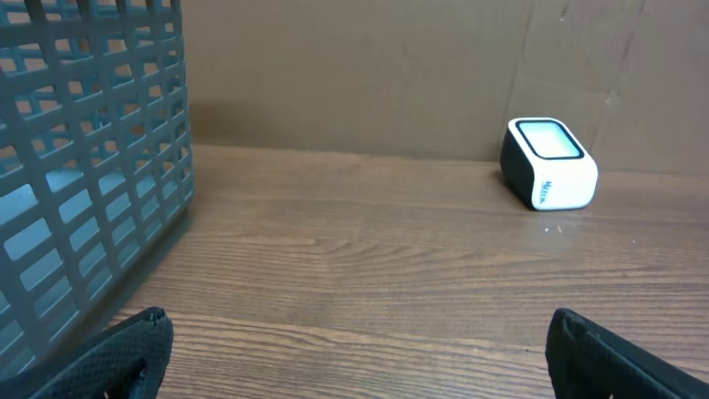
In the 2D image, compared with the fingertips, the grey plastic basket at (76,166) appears higher.
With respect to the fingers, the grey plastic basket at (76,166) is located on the left.
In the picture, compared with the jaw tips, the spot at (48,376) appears lower.
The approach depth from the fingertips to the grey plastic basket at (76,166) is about 15.2 centimetres.
